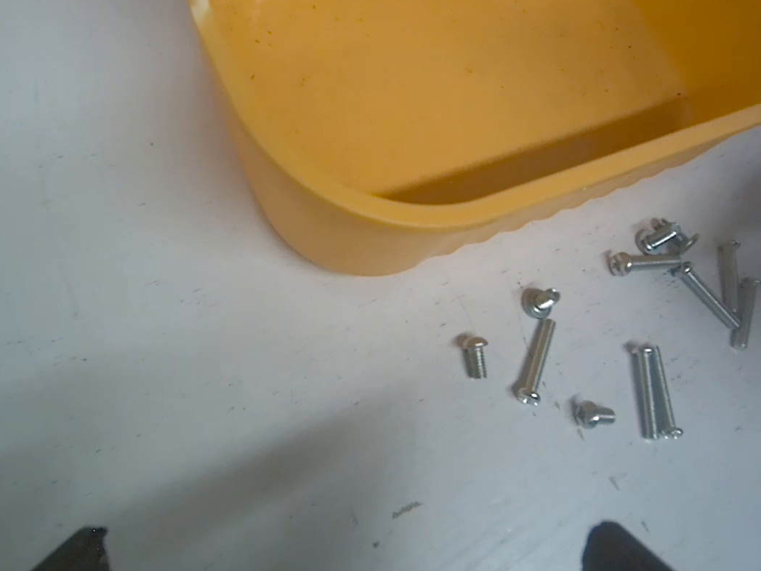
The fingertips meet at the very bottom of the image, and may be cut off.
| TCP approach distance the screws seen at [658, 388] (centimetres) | 8.6 |
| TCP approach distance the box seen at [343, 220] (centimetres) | 4.9 |
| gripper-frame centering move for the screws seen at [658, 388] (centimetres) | right by 11.8, down by 3.5 |
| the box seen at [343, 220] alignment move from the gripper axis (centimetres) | left by 0.2, up by 4.4 |
